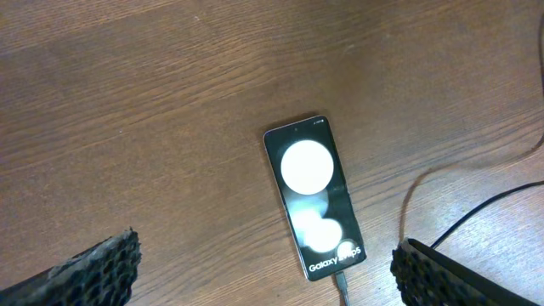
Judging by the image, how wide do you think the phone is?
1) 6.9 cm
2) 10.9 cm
1) 6.9 cm

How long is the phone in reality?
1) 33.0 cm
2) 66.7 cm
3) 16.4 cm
3) 16.4 cm

